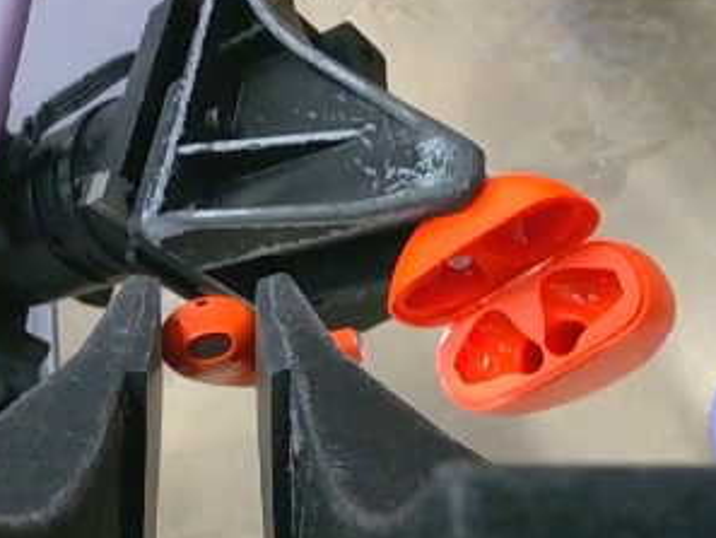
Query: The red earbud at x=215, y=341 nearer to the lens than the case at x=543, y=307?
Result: yes
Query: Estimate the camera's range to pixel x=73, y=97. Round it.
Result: 0.30 metres
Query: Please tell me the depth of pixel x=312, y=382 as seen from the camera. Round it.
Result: 0.10 metres
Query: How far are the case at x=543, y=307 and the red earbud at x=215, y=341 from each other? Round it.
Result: 0.07 metres
